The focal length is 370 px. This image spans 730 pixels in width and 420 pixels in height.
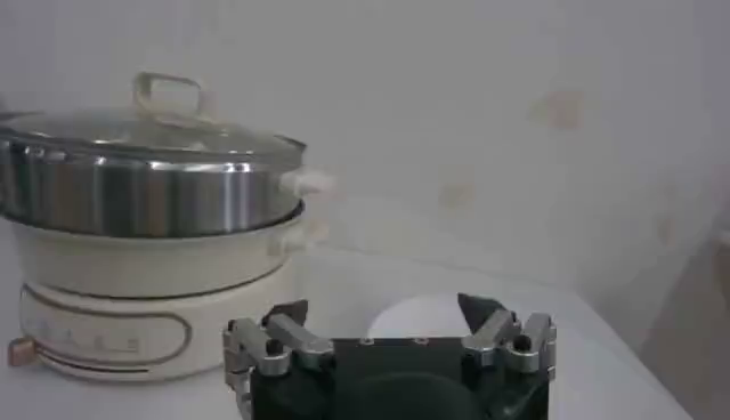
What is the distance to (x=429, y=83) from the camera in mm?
658

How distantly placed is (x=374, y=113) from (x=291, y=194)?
1.185 ft

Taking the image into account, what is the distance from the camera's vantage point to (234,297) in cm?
36.4

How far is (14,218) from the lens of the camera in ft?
0.970

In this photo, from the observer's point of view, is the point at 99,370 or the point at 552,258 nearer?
the point at 99,370

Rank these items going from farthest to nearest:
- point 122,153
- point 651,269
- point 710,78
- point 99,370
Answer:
point 651,269, point 710,78, point 99,370, point 122,153

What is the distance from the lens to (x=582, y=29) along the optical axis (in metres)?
0.596

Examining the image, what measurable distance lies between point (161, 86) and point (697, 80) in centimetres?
95.6

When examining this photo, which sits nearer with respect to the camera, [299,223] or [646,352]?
[299,223]

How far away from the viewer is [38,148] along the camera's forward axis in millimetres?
275

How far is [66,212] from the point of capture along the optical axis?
0.285 m

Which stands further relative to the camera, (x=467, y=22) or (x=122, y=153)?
(x=467, y=22)

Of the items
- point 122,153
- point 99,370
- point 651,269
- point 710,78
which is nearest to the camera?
point 122,153

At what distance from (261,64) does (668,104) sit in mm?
709

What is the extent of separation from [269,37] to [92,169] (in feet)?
1.654

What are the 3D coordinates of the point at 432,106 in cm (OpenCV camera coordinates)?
(11.7, -19.5, 66.8)

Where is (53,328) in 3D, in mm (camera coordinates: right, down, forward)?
(-273, 98, 319)

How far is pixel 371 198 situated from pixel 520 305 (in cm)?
32.8

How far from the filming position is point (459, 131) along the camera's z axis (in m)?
0.671

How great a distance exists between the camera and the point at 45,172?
0.909 feet

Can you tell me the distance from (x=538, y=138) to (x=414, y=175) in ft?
0.744

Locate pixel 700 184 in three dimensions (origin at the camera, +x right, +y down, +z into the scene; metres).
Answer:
(0.567, -0.053, 0.625)

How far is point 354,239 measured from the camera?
29.79 inches
